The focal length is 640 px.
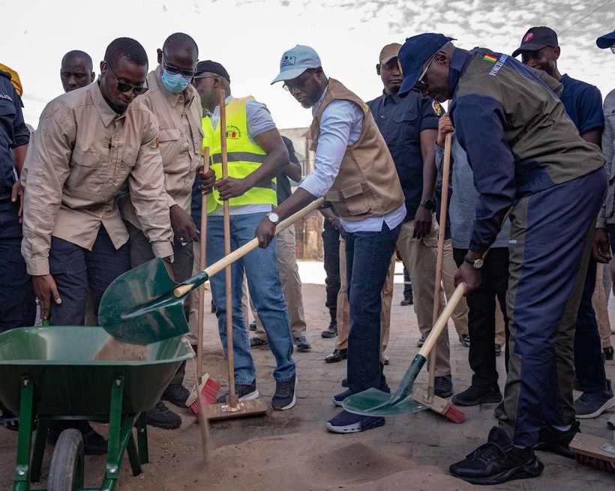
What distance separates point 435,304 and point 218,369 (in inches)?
79.3

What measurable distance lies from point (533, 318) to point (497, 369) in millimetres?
2261

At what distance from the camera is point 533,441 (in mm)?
2777

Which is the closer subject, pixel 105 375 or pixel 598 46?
pixel 105 375

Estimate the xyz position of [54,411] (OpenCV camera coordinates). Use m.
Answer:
(-0.96, 0.63, 2.43)

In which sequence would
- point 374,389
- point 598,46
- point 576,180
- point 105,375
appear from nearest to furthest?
point 105,375 → point 576,180 → point 374,389 → point 598,46

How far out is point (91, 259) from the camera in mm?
3523

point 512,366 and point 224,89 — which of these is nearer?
point 512,366

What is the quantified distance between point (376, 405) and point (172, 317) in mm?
1016

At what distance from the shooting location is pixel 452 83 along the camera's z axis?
290cm

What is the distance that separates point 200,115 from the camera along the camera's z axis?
163 inches

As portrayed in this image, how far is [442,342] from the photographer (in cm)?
422

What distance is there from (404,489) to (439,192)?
7.03 feet

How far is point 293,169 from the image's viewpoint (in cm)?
622

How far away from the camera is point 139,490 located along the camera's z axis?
9.07ft

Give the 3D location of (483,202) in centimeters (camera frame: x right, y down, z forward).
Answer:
(76, -19, 276)

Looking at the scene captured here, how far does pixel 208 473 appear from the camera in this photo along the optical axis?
9.55 feet

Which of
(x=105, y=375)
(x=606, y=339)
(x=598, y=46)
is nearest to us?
(x=105, y=375)

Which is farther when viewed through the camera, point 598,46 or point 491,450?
point 598,46

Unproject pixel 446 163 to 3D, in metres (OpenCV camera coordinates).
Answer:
(0.85, -0.50, 3.89)

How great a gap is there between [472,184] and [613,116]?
878mm

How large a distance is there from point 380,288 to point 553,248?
1.14 metres

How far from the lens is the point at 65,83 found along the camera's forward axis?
491 centimetres
